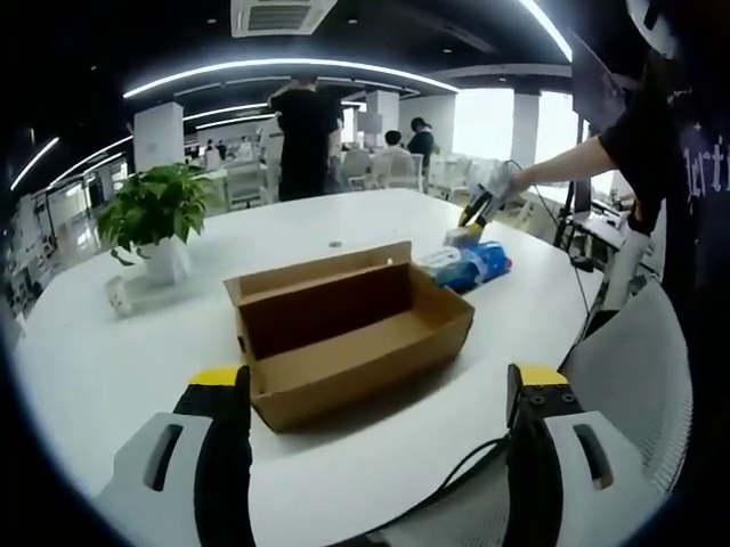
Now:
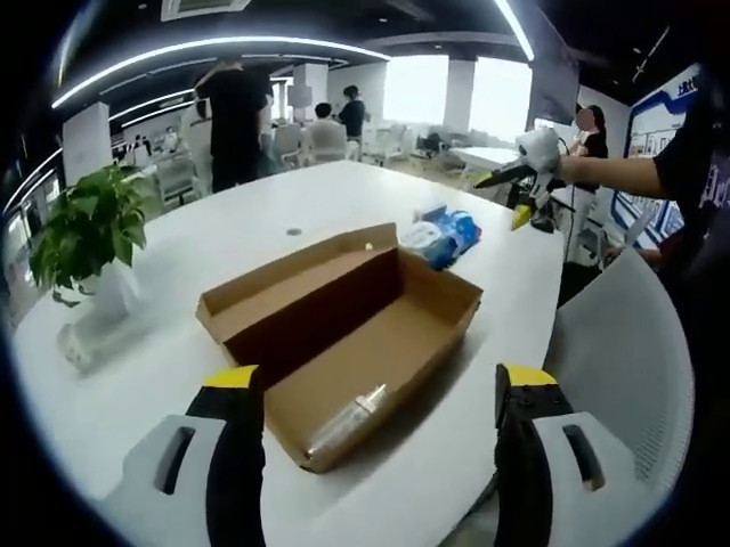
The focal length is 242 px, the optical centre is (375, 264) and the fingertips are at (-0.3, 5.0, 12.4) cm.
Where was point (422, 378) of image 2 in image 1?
[394, 373]
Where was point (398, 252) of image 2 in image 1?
[409, 267]
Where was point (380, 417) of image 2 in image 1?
[350, 395]
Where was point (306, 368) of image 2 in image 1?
[303, 350]
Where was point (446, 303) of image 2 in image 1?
[438, 316]
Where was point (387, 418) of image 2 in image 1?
[358, 398]
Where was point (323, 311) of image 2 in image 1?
[329, 304]
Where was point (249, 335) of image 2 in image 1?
[260, 306]
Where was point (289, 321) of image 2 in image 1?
[297, 306]
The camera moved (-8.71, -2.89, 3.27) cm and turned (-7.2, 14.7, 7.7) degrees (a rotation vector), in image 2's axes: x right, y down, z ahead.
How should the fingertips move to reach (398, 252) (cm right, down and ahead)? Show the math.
Same point in image 1: (409, 267)
Lens distortion: small
Without the rotation = (409, 267) rotated by (7.2, -14.7, -7.7) degrees = (345, 236)
Shift in x = 345 - 398 = -53 px
Pixels from centre = 345 - 375 = -30 px
Depth = (focal length × move right - pixels from centre × move ahead) / shift = (242 × (-8.71) - (-30) × 3.27) / (-53) = (-2107.82 - (-98.1)) / (-53) = -2009.72 / (-53) = 37.9 cm
Right of the camera = (x - centre x) × depth / focal length = (398 - 375) × 37.9 / 242 = 3.6 cm
Down from the camera = (y - centre y) × depth / focal length = (252 - 264) × 37.9 / 242 = -1.9 cm
Offset = (right, down, depth) - fingertips = (3.6, -1.9, 37.9) - (-0.3, 5.0, 12.4) = (3.9, -6.9, 25.5) cm
Between the fingers? no
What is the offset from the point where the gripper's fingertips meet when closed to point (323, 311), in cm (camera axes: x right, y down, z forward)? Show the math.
Same point in image 1: (329, 304)
Lens distortion: small
Without the rotation = (329, 304) rotated by (7.2, -14.7, -7.7) degrees = (266, 286)
Shift in x = 266 - 323 = -57 px
Pixels from centre = 266 - 375 = -109 px
Depth = (focal length × move right - pixels from centre × move ahead) / shift = (242 × (-8.71) - (-109) × 3.27) / (-57) = (-2107.82 - (-356.43)) / (-57) = -1751.39 / (-57) = 30.7 cm
Right of the camera ≈ -6.8 cm
Down from the camera ≈ 6.2 cm
Offset = (right, down, depth) - fingertips = (-6.8, 6.2, 30.7) - (-0.3, 5.0, 12.4) = (-6.5, 1.2, 18.3) cm
Between the fingers? no
